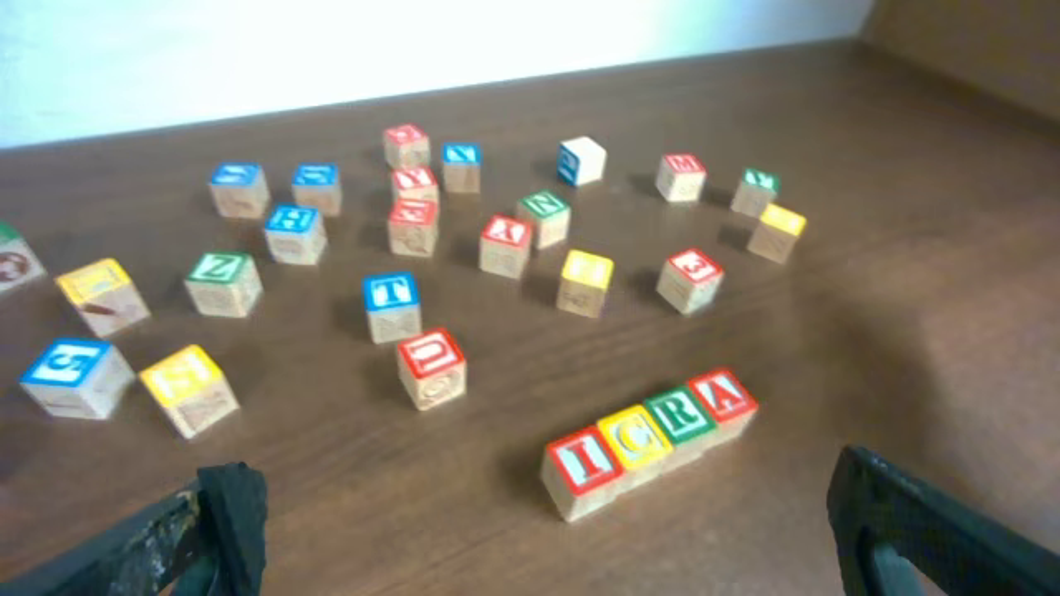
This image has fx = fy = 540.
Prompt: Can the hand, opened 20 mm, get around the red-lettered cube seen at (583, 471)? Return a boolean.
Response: False

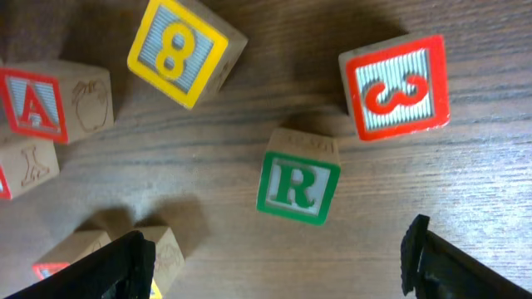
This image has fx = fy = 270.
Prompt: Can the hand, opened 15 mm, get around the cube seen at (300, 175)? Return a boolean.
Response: False

